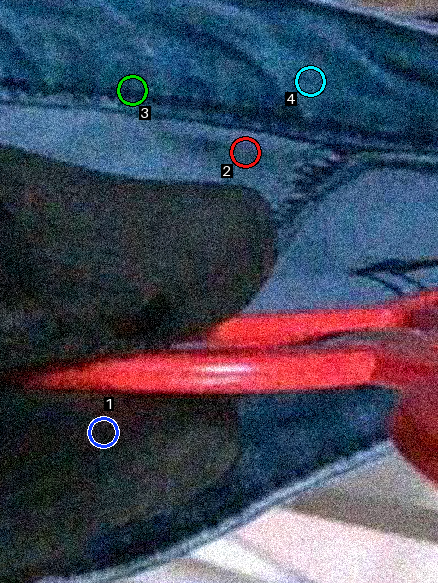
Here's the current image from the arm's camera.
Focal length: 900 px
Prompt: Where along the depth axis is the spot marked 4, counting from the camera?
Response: 0.184m, roughly.

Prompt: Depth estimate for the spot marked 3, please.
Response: It's roughly 0.189m from the lens.

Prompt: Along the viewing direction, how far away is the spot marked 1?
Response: 0.070m, roughly.

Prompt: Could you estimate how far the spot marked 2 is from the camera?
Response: Around 0.190m.

